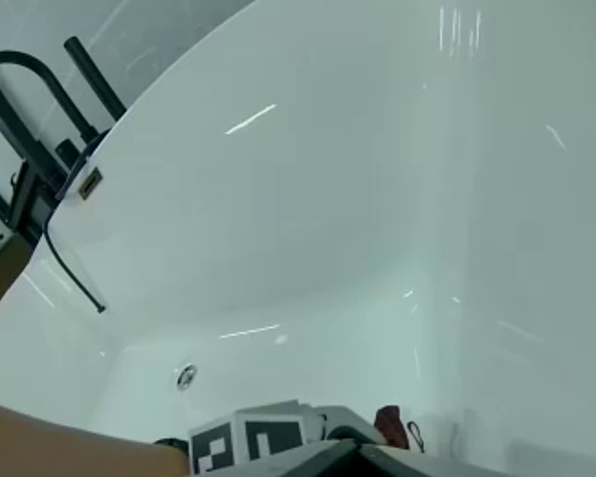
Work out whether point 274,182 or the cloth at 387,430 is the more distant one. Answer in JSON. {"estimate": "point 274,182"}
Need depth of point 397,391 from the camera. Measure in millimetres. Answer in JSON. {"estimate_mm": 323}
What is the direct line distance between point 587,378 and point 186,151, in millimetres? Answer in JSON. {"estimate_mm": 523}
How much depth separates point 518,309 from point 244,241, in millimetres? Answer in JSON. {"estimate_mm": 270}
is point 360,138 closer than 150 mm to the camera
Answer in JSON. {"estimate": false}
